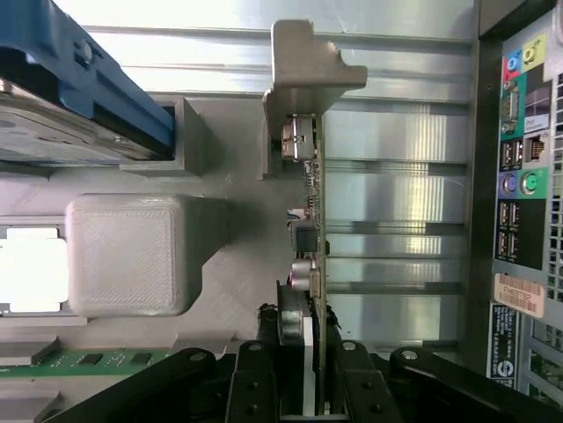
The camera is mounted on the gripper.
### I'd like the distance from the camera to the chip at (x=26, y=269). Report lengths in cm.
19.8

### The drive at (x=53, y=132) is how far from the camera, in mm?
112

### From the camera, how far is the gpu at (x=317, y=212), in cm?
12.6

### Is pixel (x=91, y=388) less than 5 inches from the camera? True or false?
False

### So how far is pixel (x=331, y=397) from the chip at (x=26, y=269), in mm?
186

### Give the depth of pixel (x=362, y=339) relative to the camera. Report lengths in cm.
22.7

